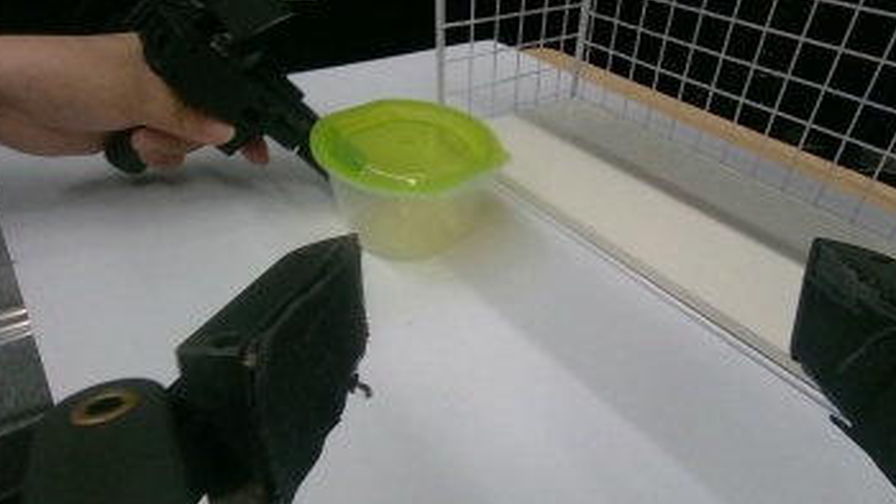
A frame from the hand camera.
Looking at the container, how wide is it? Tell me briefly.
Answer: To grasp the container, the gripper must open about 10.2 cm.
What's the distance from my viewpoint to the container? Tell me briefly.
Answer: The camera sees the container at a depth of 36.5 cm.
